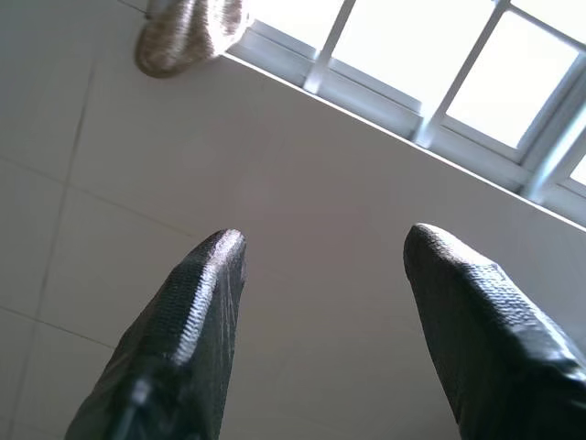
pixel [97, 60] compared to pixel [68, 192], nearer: pixel [97, 60]
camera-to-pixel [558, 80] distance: 523 millimetres
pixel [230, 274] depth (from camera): 83 millimetres
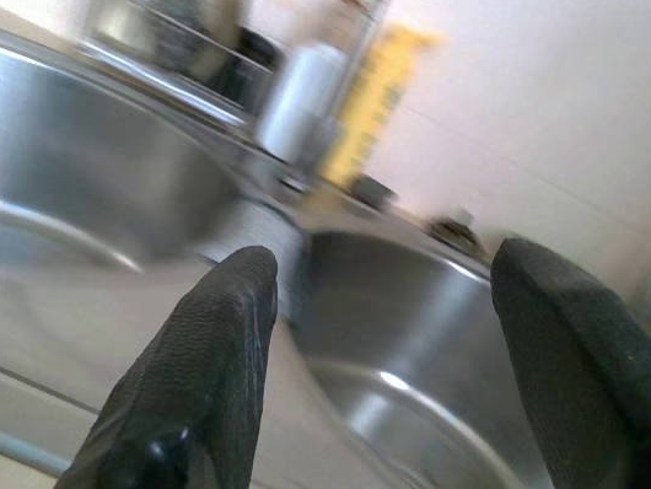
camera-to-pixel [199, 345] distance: 65 millimetres
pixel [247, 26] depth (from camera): 552 millimetres
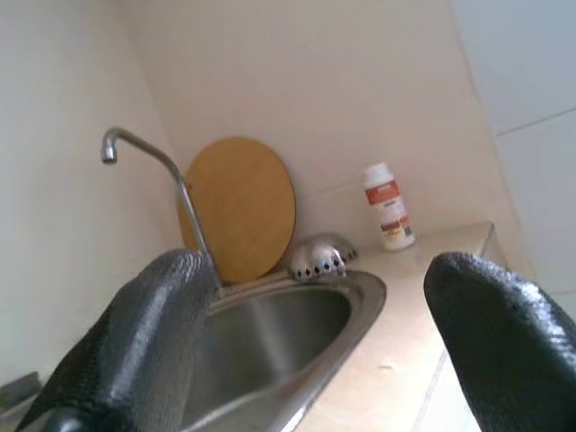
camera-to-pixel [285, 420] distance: 290 millimetres
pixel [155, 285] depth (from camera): 76 millimetres
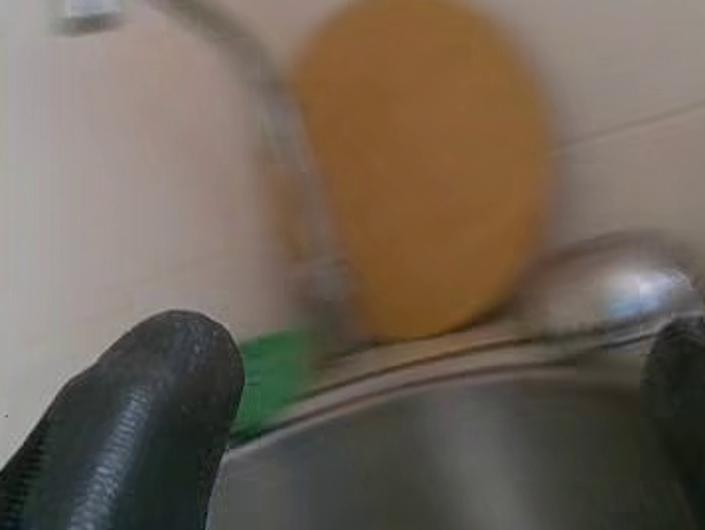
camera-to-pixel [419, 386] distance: 549 millimetres
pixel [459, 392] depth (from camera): 530 millimetres
